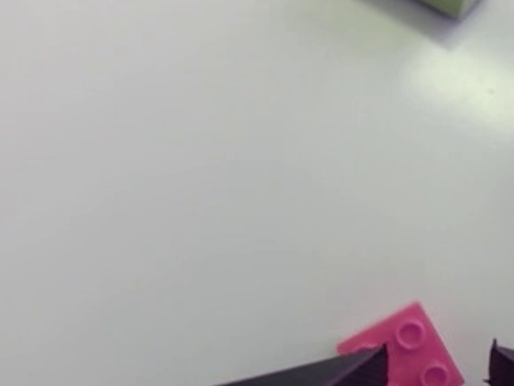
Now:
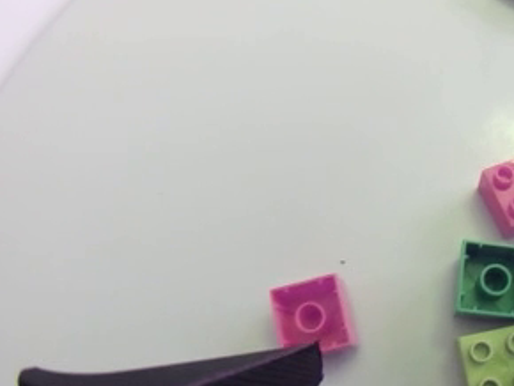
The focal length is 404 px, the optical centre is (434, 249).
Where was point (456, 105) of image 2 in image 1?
[297, 215]
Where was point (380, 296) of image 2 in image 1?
out of view
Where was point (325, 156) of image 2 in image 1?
[154, 321]
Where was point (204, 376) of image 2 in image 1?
on the gripper
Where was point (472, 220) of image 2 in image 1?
out of view
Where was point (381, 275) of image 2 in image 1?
out of view
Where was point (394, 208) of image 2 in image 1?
out of view
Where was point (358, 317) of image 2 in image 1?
out of view
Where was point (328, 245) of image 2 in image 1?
out of view
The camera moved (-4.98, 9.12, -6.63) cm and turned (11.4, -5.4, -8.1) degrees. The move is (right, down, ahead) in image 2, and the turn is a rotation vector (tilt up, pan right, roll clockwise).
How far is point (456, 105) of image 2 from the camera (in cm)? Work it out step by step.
Match in image 1: (297, 215)
Lens distortion: too large to triangulate
Depth by eye ≈ 21.7 cm
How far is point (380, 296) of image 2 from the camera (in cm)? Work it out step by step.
Match in image 1: out of view, so can't triangulate
Depth by eye ≈ 18.7 cm
